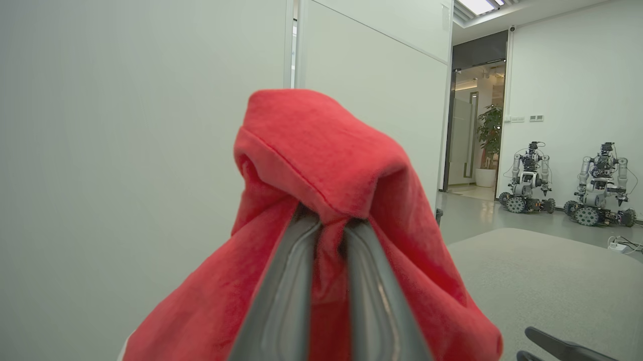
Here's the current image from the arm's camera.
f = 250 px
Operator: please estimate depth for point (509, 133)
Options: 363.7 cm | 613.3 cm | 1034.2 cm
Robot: 363.7 cm
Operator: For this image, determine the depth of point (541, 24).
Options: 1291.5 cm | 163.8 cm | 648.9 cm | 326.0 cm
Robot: 326.0 cm
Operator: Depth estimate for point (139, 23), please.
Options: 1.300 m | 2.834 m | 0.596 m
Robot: 0.596 m
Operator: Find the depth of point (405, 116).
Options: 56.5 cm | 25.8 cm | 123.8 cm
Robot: 123.8 cm
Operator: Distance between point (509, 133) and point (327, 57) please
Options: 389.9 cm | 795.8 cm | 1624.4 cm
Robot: 389.9 cm
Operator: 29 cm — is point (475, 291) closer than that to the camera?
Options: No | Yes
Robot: No
